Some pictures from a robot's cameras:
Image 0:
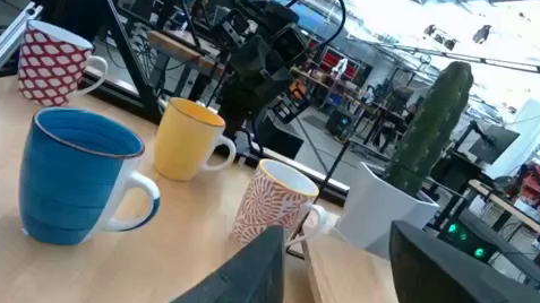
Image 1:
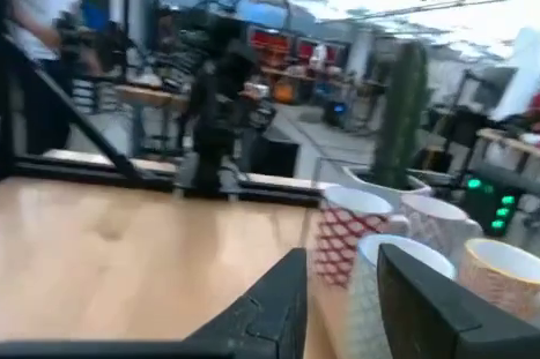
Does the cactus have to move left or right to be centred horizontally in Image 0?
left
